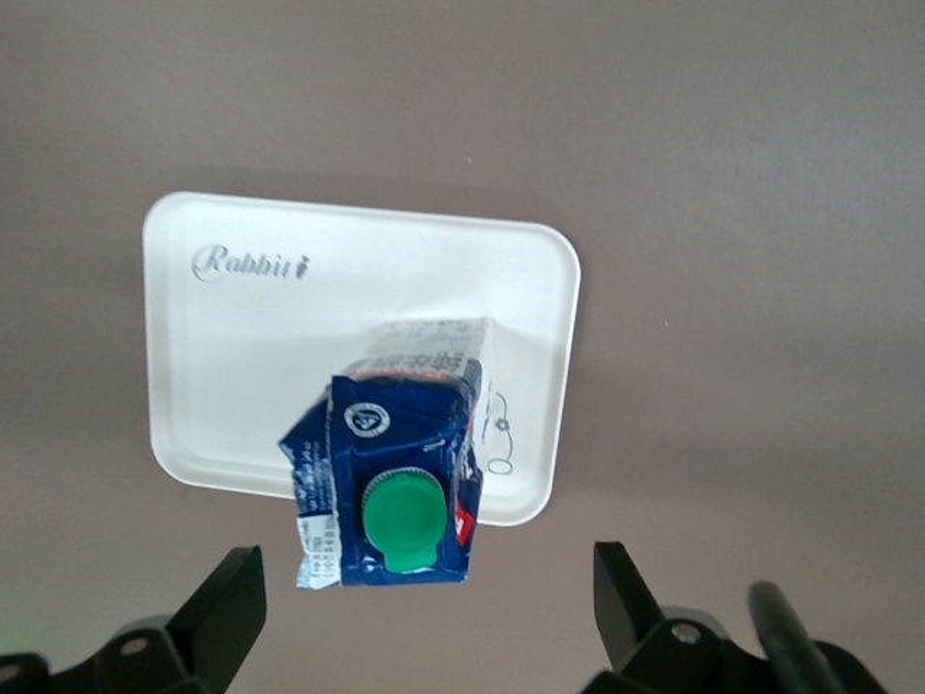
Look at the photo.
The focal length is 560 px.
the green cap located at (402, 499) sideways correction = Left by 0.012 meters.
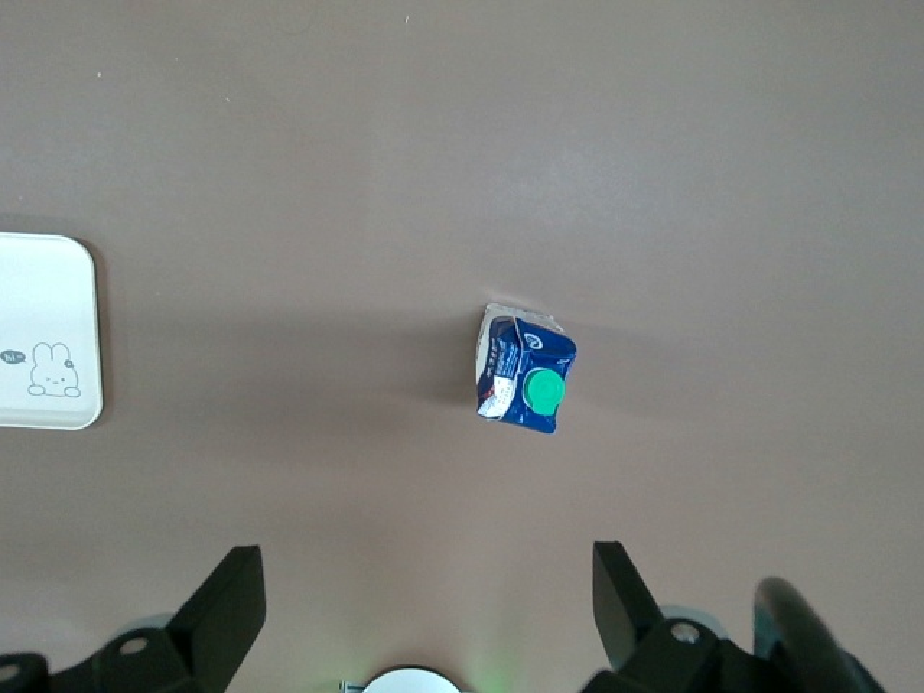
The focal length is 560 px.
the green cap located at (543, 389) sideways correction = Right by 0.073 meters.
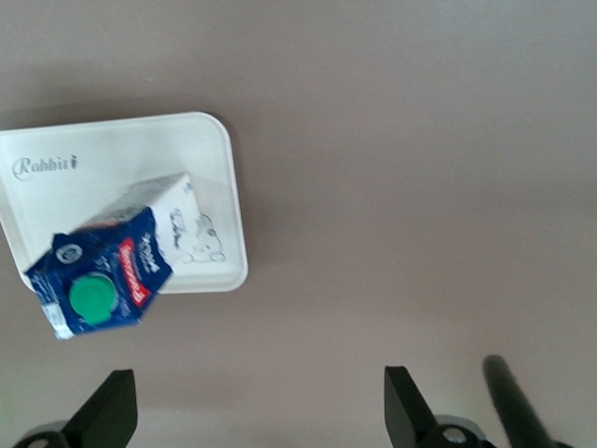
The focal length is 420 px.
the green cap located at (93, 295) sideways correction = Left by 0.134 meters.
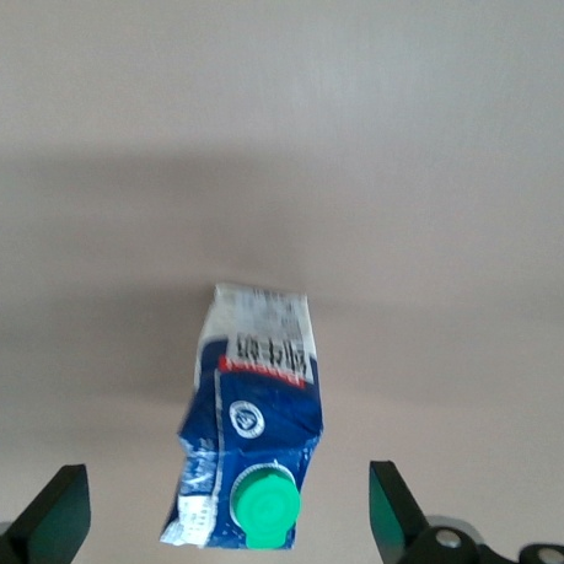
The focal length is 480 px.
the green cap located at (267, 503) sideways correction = Right by 0.014 meters.
